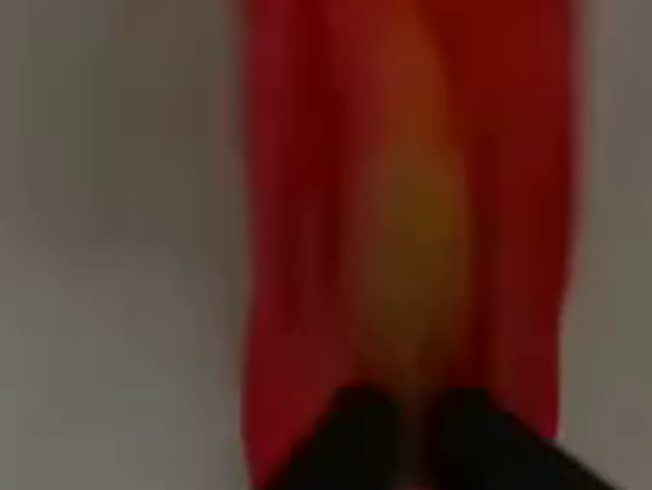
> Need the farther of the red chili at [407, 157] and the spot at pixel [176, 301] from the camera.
the spot at pixel [176, 301]
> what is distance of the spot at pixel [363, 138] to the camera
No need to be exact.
Its depth is about 4 in.
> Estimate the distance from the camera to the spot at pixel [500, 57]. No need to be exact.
Around 5 in.
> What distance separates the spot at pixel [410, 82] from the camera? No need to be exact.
It's roughly 4 in from the lens.
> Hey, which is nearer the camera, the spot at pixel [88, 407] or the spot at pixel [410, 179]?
The spot at pixel [410, 179].
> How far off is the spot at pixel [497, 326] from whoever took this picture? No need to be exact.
That's 5 in.
